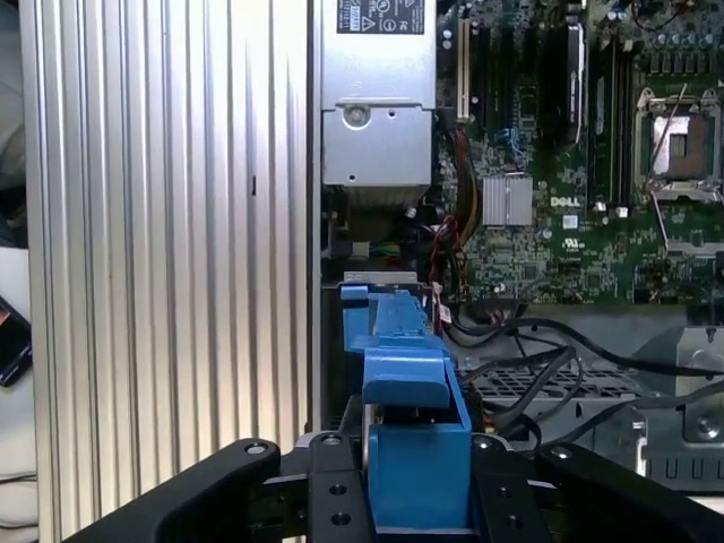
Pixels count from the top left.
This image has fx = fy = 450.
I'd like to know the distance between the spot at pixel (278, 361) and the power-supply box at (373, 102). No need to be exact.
10 in.
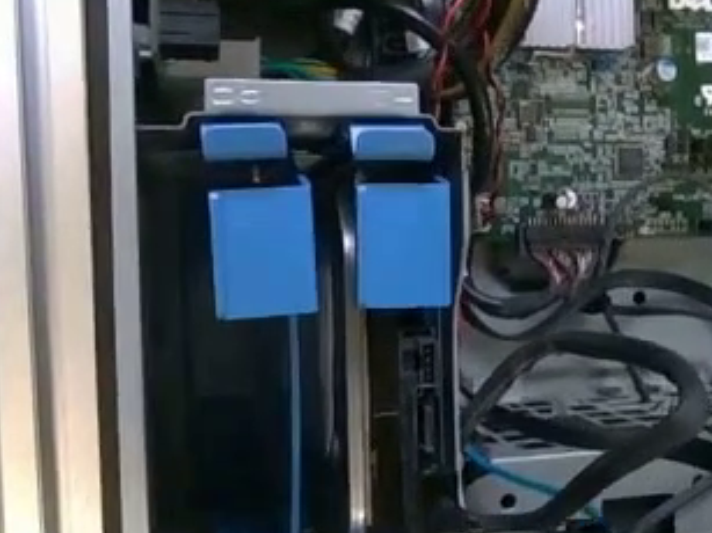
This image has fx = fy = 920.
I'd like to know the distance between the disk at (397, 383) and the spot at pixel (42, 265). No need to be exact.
7 in.
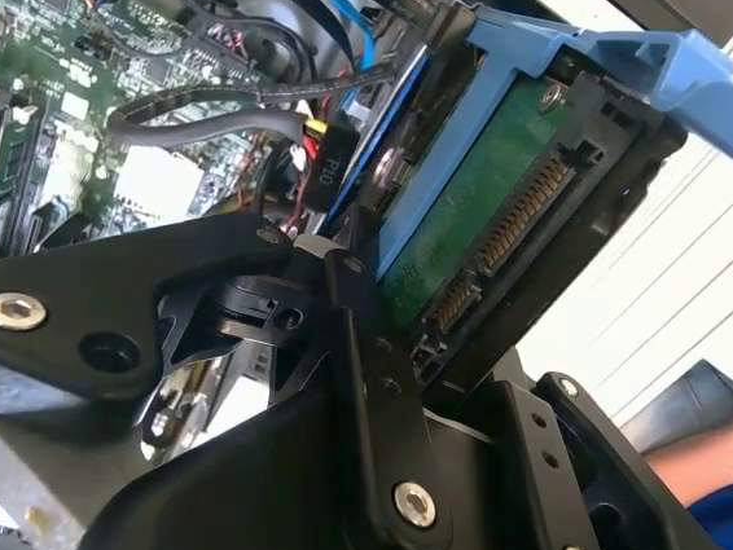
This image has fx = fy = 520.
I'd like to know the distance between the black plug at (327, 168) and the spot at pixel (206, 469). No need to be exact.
3 in.
